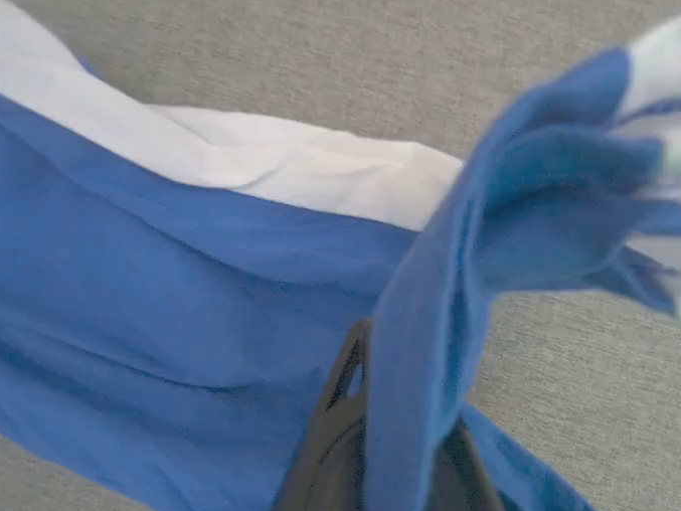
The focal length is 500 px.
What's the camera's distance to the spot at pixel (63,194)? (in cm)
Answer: 15.3 cm
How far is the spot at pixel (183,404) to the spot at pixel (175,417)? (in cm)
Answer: 0.5 cm
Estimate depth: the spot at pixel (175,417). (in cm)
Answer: 15.9 cm
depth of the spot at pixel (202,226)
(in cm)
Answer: 15.3 cm
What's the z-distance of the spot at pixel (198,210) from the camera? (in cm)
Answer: 15.3 cm
